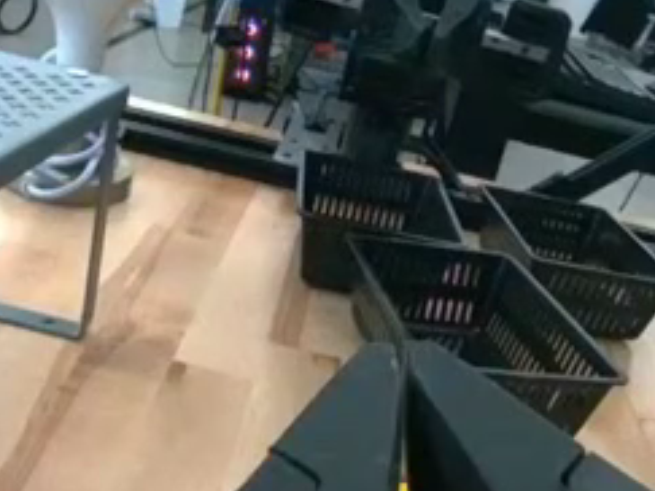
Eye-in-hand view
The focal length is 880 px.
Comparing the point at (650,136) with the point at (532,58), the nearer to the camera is the point at (532,58).
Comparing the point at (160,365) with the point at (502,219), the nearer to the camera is the point at (160,365).
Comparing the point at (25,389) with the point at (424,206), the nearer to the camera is the point at (25,389).
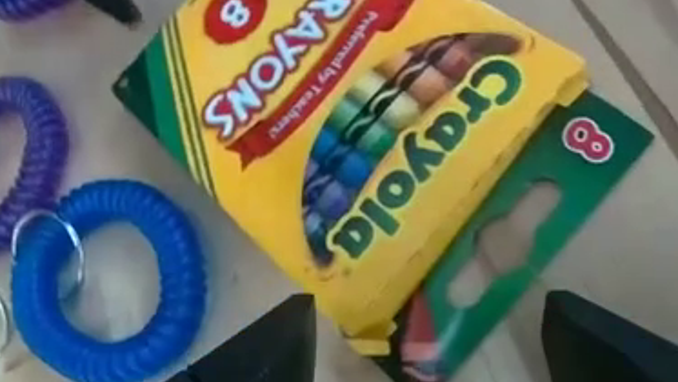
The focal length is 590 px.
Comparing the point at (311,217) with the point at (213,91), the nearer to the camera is the point at (311,217).
